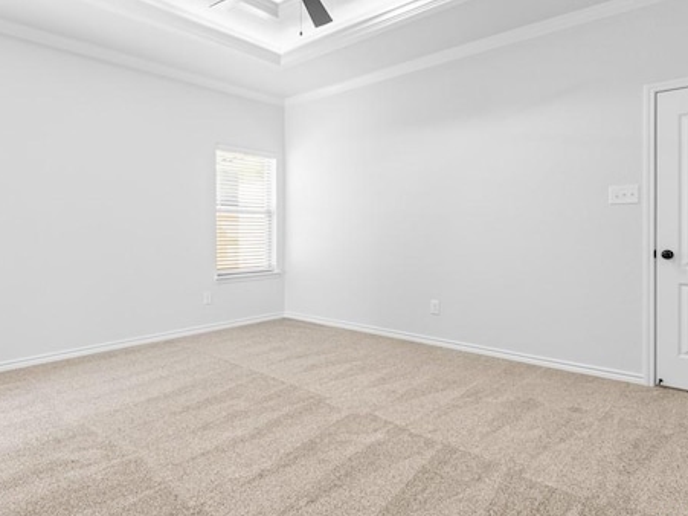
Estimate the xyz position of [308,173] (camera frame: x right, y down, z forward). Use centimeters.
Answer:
(-44, -103, 553)

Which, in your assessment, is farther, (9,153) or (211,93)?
(211,93)

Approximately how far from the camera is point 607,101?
11.6 feet

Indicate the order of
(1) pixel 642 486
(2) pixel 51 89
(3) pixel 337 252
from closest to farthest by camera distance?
(1) pixel 642 486, (2) pixel 51 89, (3) pixel 337 252

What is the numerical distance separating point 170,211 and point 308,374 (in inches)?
89.0

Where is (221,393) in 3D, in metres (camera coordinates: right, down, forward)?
(-0.84, 0.92, 3.14)

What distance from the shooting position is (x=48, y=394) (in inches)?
119

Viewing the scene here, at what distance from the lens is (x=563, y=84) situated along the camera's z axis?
3736mm

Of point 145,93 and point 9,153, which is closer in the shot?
point 9,153

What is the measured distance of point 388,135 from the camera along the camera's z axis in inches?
189

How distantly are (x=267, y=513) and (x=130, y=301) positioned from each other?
3.05m

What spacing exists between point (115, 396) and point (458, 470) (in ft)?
7.31

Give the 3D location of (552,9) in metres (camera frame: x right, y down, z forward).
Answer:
(1.57, -1.88, 3.54)

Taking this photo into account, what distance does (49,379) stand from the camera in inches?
131

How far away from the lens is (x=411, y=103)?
15.1 feet

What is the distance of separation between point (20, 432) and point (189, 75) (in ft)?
11.8

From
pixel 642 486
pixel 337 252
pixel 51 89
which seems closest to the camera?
pixel 642 486

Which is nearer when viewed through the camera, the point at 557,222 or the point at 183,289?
the point at 557,222

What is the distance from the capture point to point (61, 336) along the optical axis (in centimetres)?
381

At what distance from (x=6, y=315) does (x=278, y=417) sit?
96.1 inches

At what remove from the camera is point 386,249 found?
486 centimetres

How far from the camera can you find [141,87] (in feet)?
14.0

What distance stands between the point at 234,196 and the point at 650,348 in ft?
13.5
